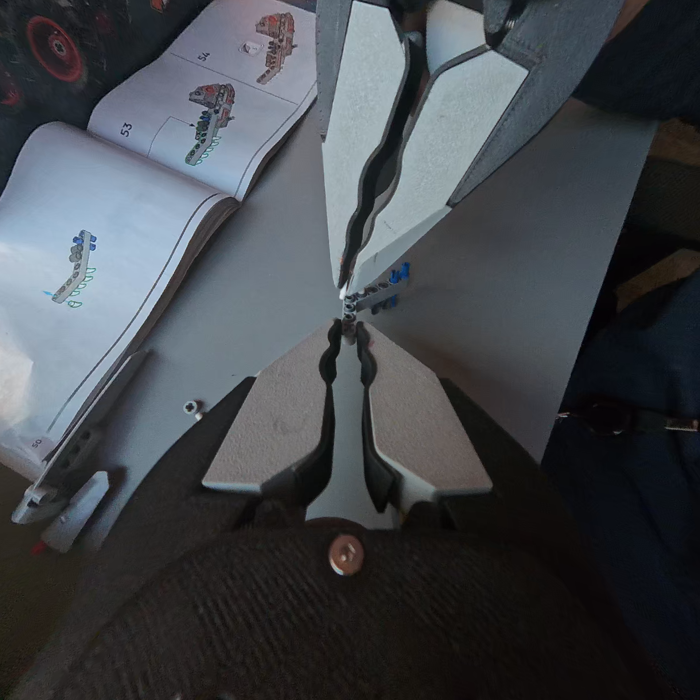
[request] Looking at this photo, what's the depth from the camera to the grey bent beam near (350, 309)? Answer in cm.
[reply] 15.1
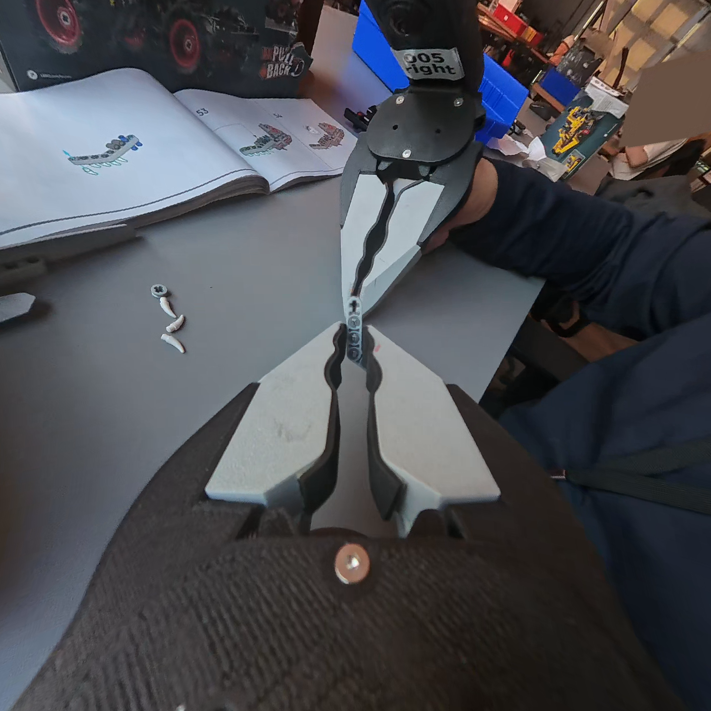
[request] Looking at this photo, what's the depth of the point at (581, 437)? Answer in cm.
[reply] 25.3
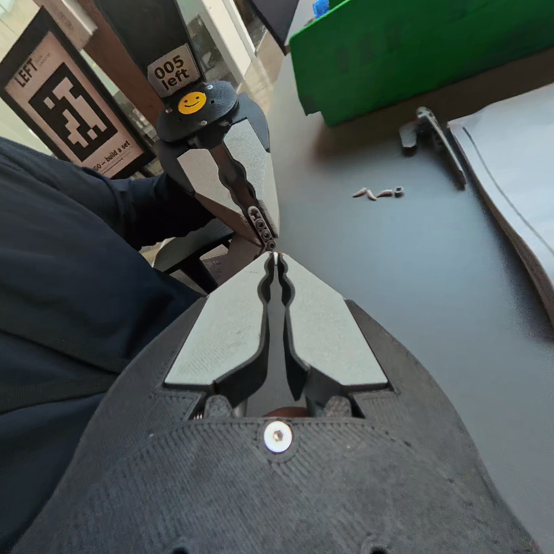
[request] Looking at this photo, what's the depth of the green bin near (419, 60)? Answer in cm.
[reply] 22.2
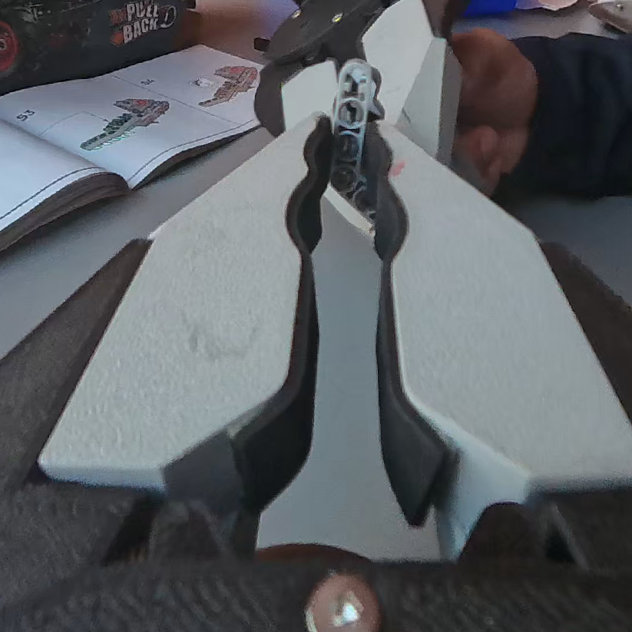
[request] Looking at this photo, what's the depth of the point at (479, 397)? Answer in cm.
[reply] 7.4
